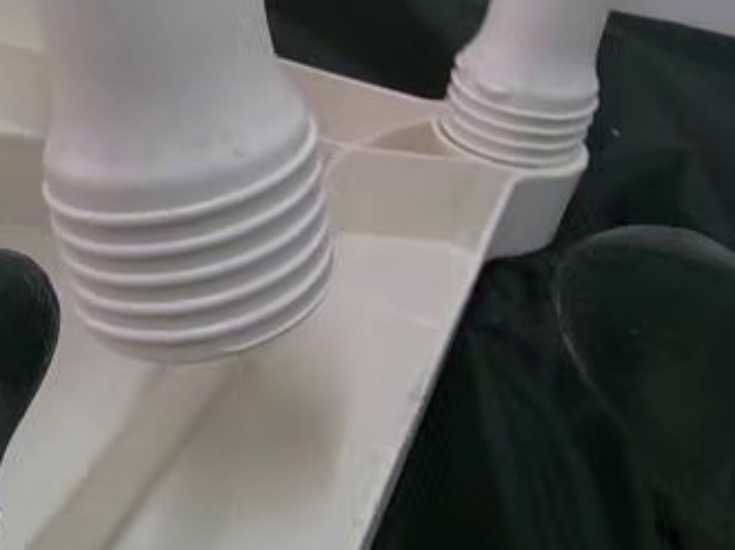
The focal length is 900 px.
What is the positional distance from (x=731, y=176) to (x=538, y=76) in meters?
0.117

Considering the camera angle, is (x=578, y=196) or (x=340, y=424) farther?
(x=578, y=196)

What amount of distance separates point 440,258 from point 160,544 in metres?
0.130

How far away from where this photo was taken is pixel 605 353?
0.096 m

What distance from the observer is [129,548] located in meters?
0.170

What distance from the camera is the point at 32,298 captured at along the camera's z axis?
91mm

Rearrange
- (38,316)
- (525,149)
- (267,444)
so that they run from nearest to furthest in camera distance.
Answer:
(38,316) < (267,444) < (525,149)

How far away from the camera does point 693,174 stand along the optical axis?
339 millimetres

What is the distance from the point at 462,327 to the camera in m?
0.246

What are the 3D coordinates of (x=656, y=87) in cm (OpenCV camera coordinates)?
(11.9, -7.9, 38.8)

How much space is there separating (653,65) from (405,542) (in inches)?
11.25

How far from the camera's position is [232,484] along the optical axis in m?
0.191

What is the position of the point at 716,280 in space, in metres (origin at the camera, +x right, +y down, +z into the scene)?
(0.031, 0.000, 0.085)

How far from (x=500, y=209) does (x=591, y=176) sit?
7.2 cm

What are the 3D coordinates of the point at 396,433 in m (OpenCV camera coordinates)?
(0.006, 0.035, 0.210)

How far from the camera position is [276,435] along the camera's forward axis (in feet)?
0.680

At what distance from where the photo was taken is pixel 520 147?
0.879ft

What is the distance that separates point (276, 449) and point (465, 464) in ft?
0.137

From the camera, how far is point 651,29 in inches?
17.35

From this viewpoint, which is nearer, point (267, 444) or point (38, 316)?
point (38, 316)

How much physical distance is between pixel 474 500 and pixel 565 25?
0.441 feet

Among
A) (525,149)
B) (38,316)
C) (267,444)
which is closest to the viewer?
(38,316)
